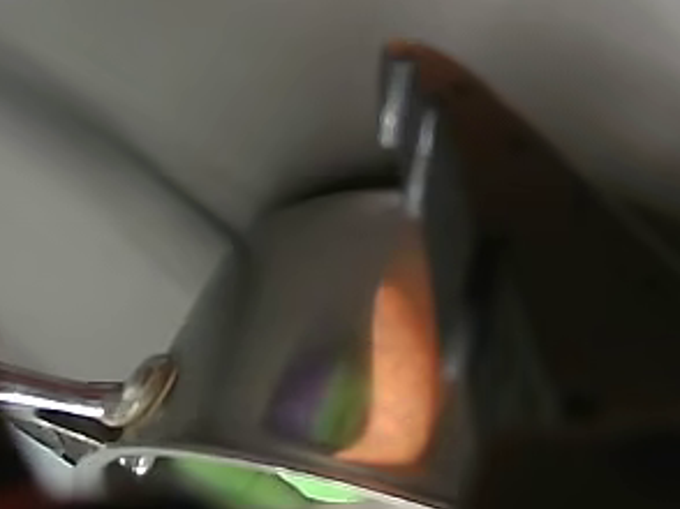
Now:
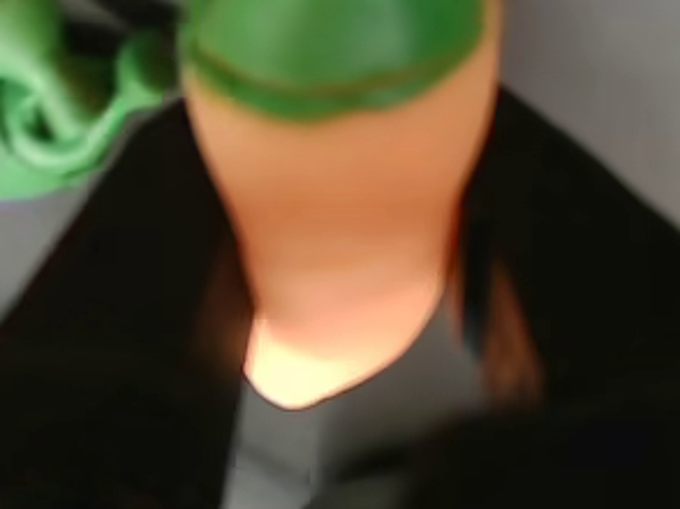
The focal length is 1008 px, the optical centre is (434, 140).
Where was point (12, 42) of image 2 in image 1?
out of view
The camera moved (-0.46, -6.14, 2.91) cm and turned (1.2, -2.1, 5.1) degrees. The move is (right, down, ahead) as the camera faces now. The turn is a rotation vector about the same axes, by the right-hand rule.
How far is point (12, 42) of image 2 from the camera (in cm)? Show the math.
In image 1: out of view, so can't triangulate
Depth ≈ 14.7 cm
